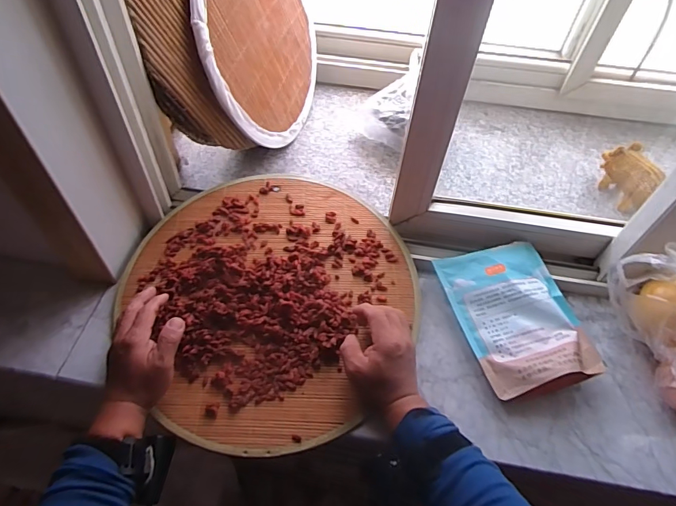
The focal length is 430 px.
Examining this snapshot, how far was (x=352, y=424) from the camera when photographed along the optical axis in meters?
0.501

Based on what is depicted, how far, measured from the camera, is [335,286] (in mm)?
592

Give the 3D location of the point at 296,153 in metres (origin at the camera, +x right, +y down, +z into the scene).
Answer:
(-0.081, -0.194, 0.828)

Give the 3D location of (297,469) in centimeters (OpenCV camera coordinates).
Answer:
(-9.1, 48.3, 95.3)

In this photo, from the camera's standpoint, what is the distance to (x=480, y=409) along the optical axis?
0.528 m

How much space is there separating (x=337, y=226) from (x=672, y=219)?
423 millimetres

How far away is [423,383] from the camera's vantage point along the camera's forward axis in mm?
543

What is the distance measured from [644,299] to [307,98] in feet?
2.242

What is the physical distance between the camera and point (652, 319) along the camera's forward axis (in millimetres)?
519

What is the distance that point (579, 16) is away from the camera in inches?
34.42

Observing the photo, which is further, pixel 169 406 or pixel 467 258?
pixel 467 258

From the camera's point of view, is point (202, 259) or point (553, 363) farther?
point (202, 259)

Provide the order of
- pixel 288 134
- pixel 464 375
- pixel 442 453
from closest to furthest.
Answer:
pixel 442 453
pixel 464 375
pixel 288 134

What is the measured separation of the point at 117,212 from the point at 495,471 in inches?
22.00

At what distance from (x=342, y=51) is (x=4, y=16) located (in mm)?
704

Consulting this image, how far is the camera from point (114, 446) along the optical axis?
42.5 centimetres

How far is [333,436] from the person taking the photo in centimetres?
49.7

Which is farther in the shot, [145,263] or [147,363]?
[145,263]

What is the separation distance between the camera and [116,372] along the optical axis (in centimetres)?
47.7

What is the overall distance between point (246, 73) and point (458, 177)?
42.2 centimetres

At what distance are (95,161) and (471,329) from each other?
0.531 metres

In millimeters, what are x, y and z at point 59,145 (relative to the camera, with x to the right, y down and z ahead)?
(-306, -118, 457)

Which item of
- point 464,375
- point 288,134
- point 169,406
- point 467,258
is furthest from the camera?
point 288,134
